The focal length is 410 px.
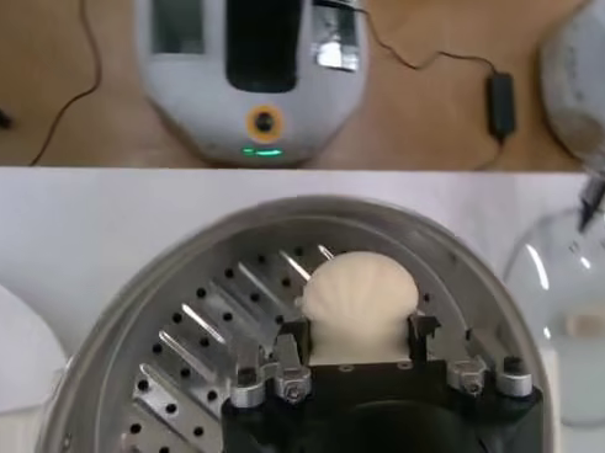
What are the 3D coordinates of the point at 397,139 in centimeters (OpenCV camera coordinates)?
(31.8, -28.8, 133.2)

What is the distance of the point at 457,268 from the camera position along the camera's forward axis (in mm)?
276

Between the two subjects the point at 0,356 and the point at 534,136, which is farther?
the point at 534,136

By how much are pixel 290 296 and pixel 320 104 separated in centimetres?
81.3

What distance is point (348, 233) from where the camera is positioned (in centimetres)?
29.5

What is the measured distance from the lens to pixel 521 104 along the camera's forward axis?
1.476m

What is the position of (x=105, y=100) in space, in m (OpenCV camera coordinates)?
(-0.498, -0.321, 1.084)

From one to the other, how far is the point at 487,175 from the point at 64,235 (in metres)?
0.481

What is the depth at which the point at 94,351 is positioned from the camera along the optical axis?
22.2cm

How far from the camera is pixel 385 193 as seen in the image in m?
0.478

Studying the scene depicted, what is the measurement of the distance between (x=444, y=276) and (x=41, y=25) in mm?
1194

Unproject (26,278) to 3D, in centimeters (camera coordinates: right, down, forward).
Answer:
(-25.6, 4.9, 40.1)

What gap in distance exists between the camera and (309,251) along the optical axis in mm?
295

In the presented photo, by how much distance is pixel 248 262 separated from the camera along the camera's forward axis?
28.8cm

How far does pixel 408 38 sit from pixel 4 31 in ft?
3.780

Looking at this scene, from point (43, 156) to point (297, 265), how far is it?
1.000 m

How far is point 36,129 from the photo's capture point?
1.050 meters

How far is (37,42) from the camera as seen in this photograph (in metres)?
1.062

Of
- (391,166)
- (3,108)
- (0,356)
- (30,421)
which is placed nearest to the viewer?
(30,421)

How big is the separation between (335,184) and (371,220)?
0.643 feet

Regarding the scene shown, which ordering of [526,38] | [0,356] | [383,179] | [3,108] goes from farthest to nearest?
[526,38]
[3,108]
[383,179]
[0,356]

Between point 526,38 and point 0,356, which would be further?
point 526,38

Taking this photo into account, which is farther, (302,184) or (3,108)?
(3,108)
